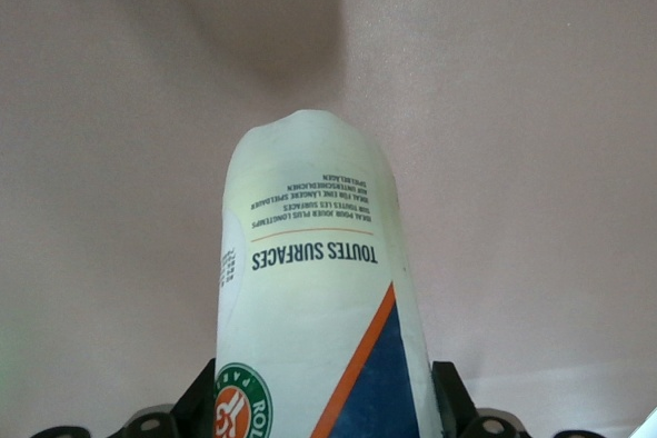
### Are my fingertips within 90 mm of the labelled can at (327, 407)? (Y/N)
Y.

